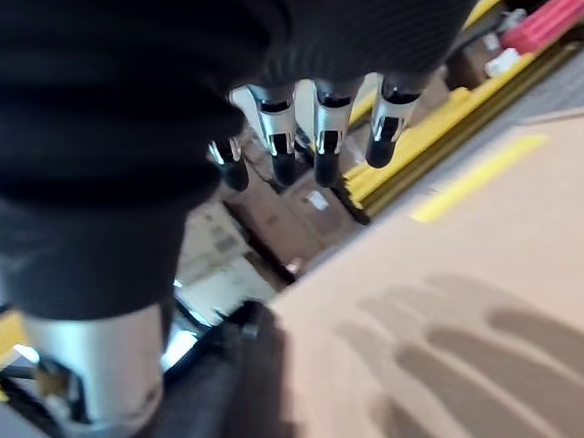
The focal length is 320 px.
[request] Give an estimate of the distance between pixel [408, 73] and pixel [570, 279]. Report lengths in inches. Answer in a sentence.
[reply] That's roughly 4.9 in.
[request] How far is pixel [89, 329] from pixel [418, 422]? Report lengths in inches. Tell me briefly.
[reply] Around 5.0 in.
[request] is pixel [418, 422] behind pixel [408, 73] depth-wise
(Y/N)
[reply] Y
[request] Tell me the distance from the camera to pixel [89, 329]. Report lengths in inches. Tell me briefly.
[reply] Maybe 2.8 in.
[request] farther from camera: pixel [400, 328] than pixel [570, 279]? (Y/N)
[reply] Y
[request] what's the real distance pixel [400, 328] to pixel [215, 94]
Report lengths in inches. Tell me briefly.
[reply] Roughly 6.6 in.
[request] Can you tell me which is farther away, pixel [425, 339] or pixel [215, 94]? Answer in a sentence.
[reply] Pixel [425, 339] sits farther back.
